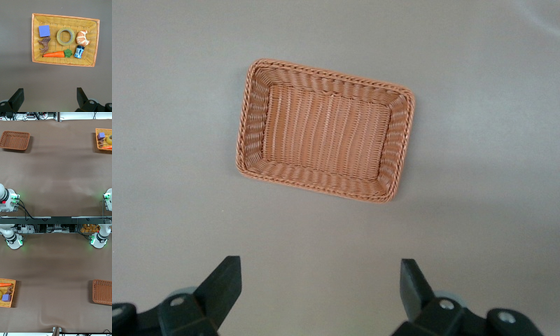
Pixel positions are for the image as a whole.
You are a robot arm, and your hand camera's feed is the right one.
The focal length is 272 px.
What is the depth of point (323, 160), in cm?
62.4
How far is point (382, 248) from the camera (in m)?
0.649
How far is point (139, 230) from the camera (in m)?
0.651
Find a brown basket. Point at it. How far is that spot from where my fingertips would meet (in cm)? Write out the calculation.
Where the fingertips would meet: pixel (321, 273), depth ~ 16.4 cm
Brown basket: pixel (328, 76), depth ~ 54.3 cm
Forward = object depth - fingertip depth = 54.3 - 16.4 = 37.9 cm
Right of the fingertips ~ -0.9 cm
Down from the fingertips ~ -25.3 cm
Distance = sqrt(forward**2 + right**2 + down**2) = sqrt(37.9**2 + (-0.9)**2 + (-25.3)**2) = 45.6 cm
